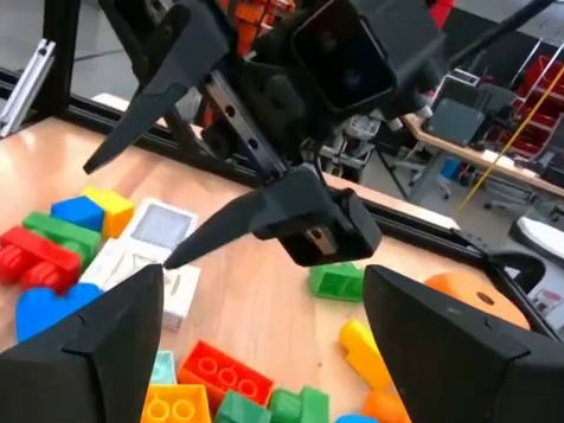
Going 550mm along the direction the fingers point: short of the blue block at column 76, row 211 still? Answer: no
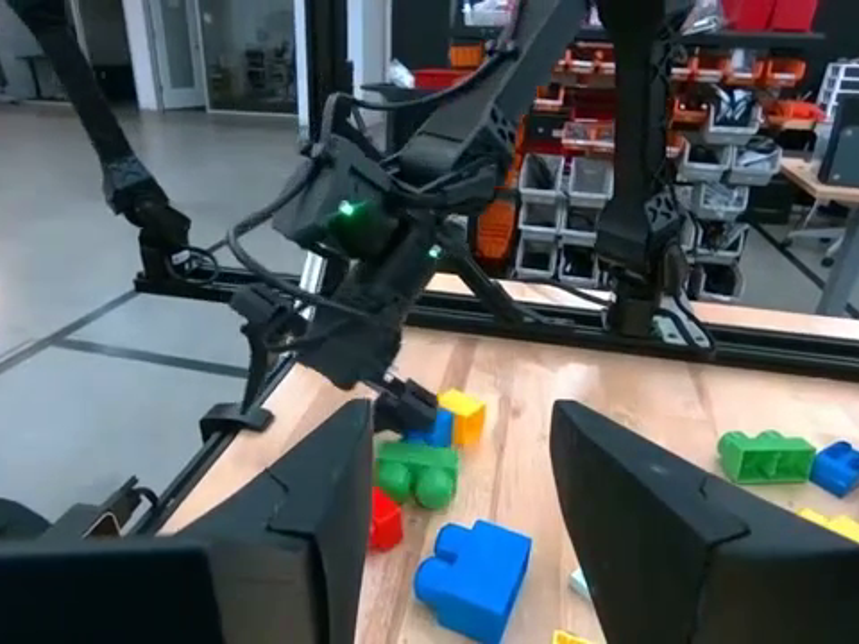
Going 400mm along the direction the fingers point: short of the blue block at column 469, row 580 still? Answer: no
